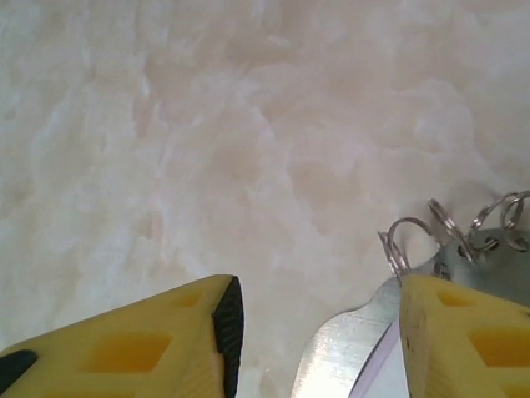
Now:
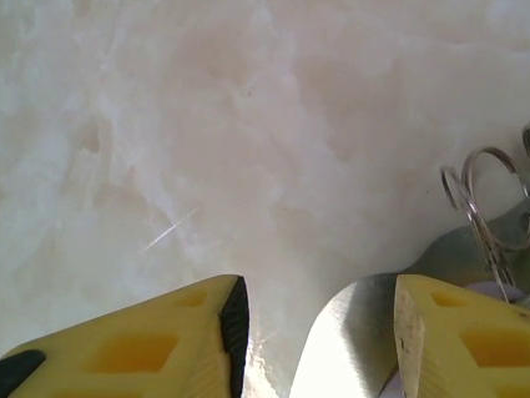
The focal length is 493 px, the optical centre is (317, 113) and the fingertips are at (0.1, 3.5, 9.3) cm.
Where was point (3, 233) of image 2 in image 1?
[80, 304]
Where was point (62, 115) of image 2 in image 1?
[127, 212]
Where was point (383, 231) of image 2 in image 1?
[348, 282]
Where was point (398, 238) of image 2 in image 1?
[358, 286]
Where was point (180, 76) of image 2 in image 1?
[211, 179]
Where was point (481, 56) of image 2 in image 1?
[408, 157]
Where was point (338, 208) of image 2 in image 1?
[319, 268]
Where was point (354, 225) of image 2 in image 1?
[330, 278]
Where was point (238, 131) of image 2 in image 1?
[251, 217]
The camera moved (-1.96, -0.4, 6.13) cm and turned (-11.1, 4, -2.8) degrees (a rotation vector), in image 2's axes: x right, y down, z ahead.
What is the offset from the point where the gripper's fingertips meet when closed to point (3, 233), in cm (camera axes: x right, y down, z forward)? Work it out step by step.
Match in image 1: (80, 304)
Lens distortion: small
With the camera's turn undone = (80, 304) rotated by (11.1, -4, 2.8) degrees = (43, 193)
Parallax in x = 43 - 3 = 40 px
Pixels from centre = 43 - 317 = -274 px
Depth = (focal length * move right - pixels from centre * move ahead) / parallax = (493 * (-1.96) - (-274) * 6.13) / 40 = (-966.28 - (-1679.62)) / 40 = 713.34 / 40 = 17.8 cm
Right of the camera ~ -11.5 cm
Down from the camera ~ 4.4 cm
From the fingertips = (right, down, depth) - fingertips = (-11.5, 4.4, 17.8) - (0.1, 3.5, 9.3) = (-11.6, 0.9, 8.5) cm
If I closed now, would that point be between the fingertips? no
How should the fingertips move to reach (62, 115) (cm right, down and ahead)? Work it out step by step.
Match in image 1: (127, 212)
Lens distortion: small
With the camera's turn undone = (127, 212) rotated by (11.1, -4, 2.8) degrees = (88, 106)
Parallax in x = 88 - 62 = 26 px
Pixels from centre = 88 - 317 = -229 px
Depth = (focal length * move right - pixels from centre * move ahead) / parallax = (493 * (-1.96) - (-229) * 6.13) / 26 = (-966.28 - (-1403.77)) / 26 = 437.49 / 26 = 16.8 cm
Right of the camera = (x - centre x) * depth / focal length = (62 - 317) * 16.8 / 493 = -8.7 cm
Down from the camera = (y - centre y) * depth / focal length = (115 - 113) * 16.8 / 493 = 0.1 cm
From the fingertips = (right, down, depth) - fingertips = (-8.7, 0.1, 16.8) - (0.1, 3.5, 9.3) = (-8.8, -3.4, 7.5) cm
If I closed now, would that point be between the fingertips? no
